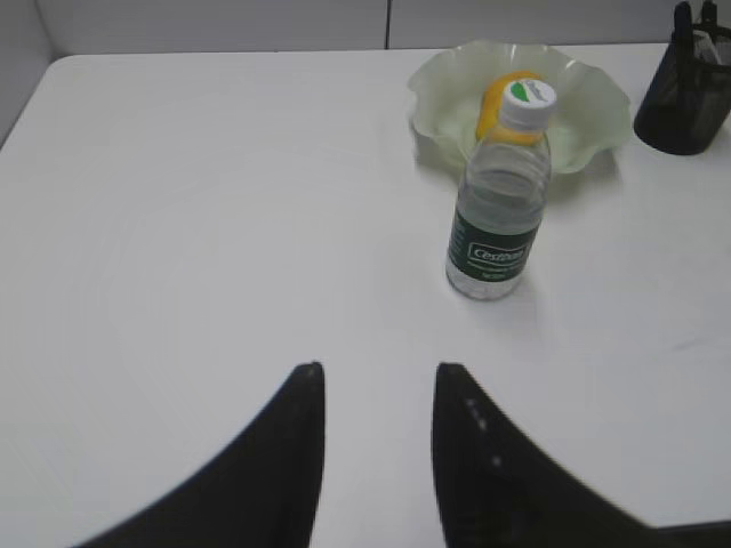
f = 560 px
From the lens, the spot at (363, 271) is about 17.8 inches away.
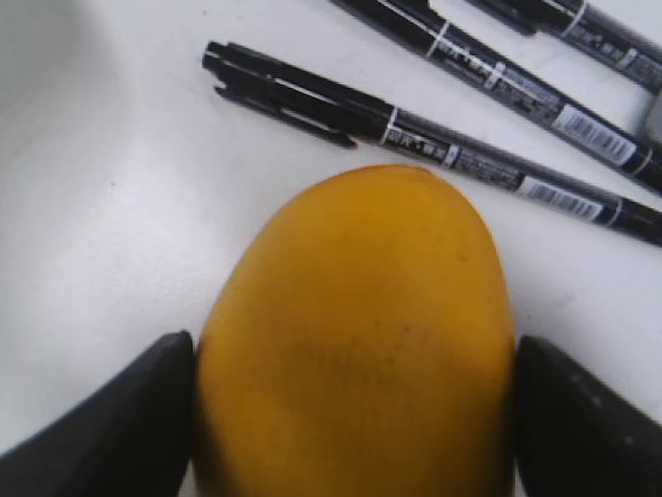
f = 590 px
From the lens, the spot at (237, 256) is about 5.7 inches away.
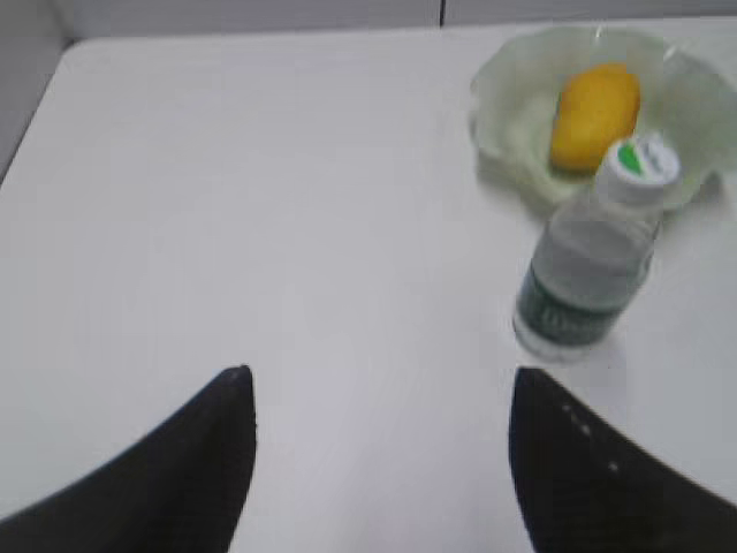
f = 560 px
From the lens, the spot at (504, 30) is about 23.3 inches away.
